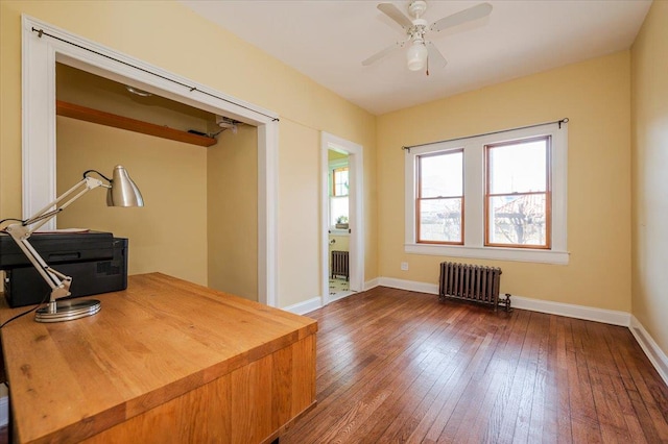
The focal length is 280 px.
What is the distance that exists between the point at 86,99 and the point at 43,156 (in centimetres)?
174

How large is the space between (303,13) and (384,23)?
750 millimetres

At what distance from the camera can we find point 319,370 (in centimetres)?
214

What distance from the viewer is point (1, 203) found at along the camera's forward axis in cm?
158

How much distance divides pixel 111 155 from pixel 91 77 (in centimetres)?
80

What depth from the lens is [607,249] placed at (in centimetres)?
309

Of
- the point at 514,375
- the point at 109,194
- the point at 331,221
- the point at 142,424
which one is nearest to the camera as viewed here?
the point at 142,424

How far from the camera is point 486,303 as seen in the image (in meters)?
3.74

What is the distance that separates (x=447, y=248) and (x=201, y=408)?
13.1 ft

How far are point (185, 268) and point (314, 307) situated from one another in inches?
69.6

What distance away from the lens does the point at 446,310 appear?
357cm

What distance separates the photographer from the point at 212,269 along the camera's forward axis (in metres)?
3.75

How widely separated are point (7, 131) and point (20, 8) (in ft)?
2.47

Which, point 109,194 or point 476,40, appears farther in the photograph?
point 476,40

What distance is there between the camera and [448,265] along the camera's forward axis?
3.98m

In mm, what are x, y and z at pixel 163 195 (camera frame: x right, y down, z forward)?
(-2128, -332, 3449)

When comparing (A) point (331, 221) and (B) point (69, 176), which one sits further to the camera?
(A) point (331, 221)

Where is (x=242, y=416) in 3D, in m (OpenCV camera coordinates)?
(-0.29, 0.61, 0.86)

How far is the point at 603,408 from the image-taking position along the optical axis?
5.64 feet

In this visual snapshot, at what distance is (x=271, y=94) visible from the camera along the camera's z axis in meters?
3.11

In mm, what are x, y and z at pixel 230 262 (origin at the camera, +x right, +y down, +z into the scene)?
(-1309, 507, 3488)

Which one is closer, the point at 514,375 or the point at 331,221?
the point at 514,375

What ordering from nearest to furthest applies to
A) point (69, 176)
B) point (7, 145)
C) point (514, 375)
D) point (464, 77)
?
1. point (7, 145)
2. point (514, 375)
3. point (69, 176)
4. point (464, 77)
